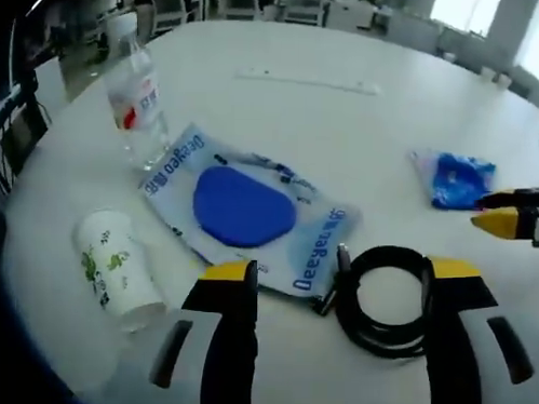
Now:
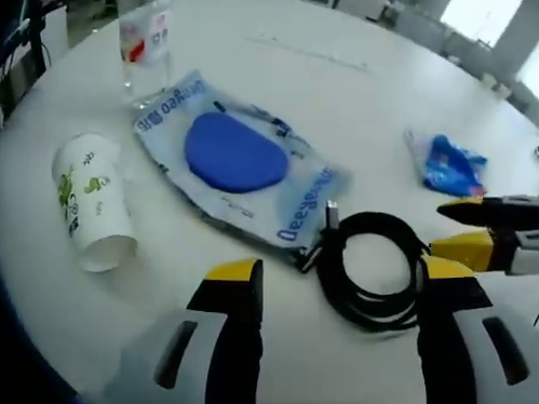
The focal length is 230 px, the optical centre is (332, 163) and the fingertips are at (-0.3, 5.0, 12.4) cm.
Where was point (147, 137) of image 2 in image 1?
[156, 201]
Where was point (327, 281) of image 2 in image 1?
[344, 320]
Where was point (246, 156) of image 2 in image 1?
[254, 209]
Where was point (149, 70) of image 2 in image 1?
[146, 132]
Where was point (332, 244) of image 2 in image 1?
[346, 285]
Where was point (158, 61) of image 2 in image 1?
[152, 123]
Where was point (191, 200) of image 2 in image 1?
[208, 261]
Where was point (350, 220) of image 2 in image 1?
[362, 258]
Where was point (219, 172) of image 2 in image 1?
[230, 229]
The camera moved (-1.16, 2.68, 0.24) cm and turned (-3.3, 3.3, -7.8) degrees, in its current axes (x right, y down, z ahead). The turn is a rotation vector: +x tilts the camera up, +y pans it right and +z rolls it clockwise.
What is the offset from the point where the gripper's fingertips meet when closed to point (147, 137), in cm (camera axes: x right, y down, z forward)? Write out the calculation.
Match in image 1: (156, 201)
Lens distortion: too large to triangulate
Estimated depth ≈ 16.5 cm
Right of the camera ≈ -17.6 cm
Down from the camera ≈ -2.5 cm
From the fingertips = (right, down, depth) − fingertips = (-17.6, -2.5, 16.5) − (-0.3, 5.0, 12.4) = (-17.3, -7.5, 4.1) cm
Between the fingers? no
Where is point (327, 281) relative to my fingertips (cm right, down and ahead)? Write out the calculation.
Match in image 1: (344, 320)
Lens distortion: too large to triangulate
Estimated depth ≈ 15.3 cm
Right of the camera ≈ -0.4 cm
Down from the camera ≈ 8.6 cm
From the fingertips = (right, down, depth) − fingertips = (-0.4, 8.6, 15.3) − (-0.3, 5.0, 12.4) = (-0.1, 3.6, 2.9) cm
Between the fingers? no
